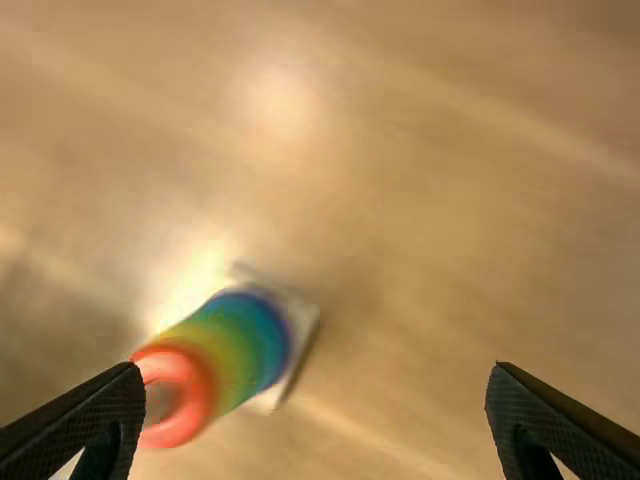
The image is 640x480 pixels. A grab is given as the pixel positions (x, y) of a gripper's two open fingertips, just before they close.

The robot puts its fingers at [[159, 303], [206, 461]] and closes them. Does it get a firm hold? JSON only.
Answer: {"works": true}

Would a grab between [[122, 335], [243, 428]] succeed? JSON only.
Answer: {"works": true}

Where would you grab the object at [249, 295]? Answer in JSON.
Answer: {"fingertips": [[138, 322], [222, 444]]}

